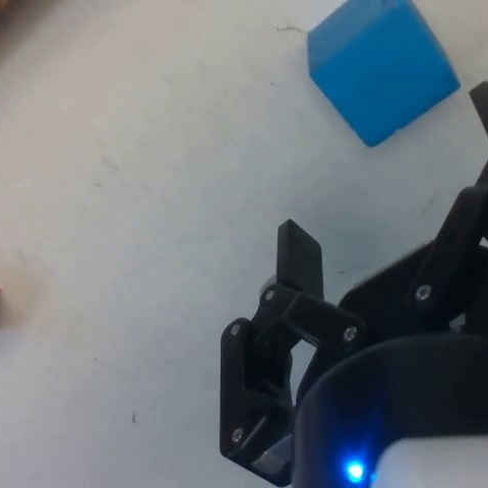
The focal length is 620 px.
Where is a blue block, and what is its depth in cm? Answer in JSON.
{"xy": [380, 65], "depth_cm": 26.8}
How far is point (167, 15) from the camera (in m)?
0.307
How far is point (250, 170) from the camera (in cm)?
36.0
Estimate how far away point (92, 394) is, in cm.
49.0
